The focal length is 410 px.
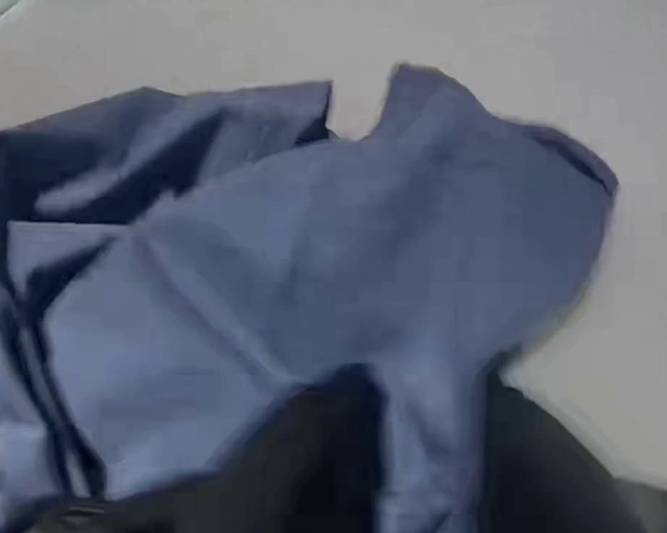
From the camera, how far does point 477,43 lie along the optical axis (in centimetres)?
23.2

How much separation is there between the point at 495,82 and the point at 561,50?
71 mm

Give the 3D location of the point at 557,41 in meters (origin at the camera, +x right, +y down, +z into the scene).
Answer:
(0.151, -0.154, 0.225)

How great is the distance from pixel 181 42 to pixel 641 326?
1.181 ft

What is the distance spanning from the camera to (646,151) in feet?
0.53

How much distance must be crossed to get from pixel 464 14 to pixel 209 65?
0.636 ft

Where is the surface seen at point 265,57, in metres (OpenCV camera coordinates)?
(-0.052, -0.138, 0.256)

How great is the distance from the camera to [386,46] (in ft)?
0.79

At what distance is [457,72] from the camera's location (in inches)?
8.41

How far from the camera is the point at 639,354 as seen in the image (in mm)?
113

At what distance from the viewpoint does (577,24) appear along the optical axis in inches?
9.36

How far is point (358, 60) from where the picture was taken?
0.24 m

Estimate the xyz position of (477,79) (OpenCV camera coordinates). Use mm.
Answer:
(80, -106, 208)

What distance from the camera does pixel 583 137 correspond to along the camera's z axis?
171mm

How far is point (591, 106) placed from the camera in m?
0.18

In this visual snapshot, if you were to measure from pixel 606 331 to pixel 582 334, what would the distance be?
0.034 ft
